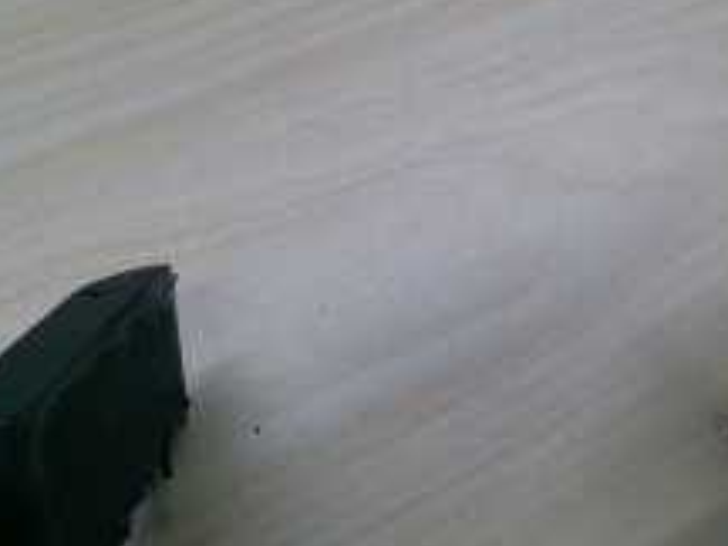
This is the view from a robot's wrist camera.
Please determine whether the point at column 129, row 284 is closer to the camera than the point at column 106, row 62. Write 1 for yes and 0 for no.
Answer: 1
please estimate depth for the point at column 524, row 166
Answer: 16.1 centimeters
The point at column 301, row 25 vs the point at column 625, row 291: is the first one nearer the camera? Write 1 for yes and 0 for no.
Answer: 0
Report the depth value at the point at column 352, row 55.
Answer: 17.4 centimeters
Depth estimate for the point at column 476, row 446, please.
Answer: 13.5 centimeters
